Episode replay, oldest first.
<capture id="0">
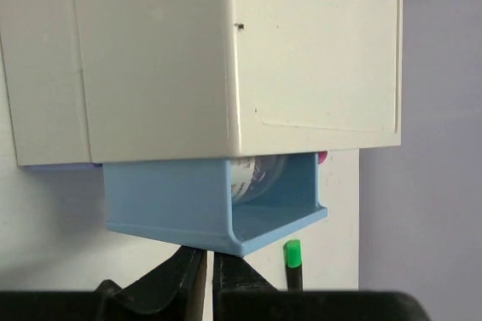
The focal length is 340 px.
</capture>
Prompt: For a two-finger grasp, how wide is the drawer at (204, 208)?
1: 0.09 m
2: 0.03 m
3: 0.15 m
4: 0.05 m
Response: 2: 0.03 m

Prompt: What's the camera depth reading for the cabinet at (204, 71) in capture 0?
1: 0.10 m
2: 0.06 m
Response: 1: 0.10 m

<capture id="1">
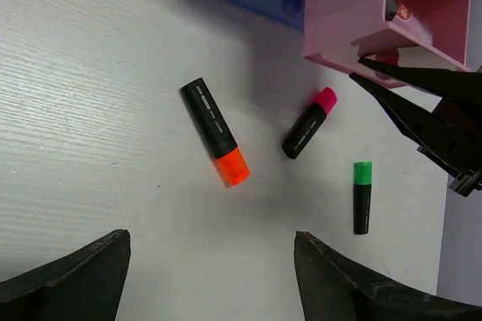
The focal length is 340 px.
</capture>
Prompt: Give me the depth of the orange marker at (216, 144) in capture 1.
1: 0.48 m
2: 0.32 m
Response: 2: 0.32 m

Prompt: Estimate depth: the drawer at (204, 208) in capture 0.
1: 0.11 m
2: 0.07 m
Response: 1: 0.11 m

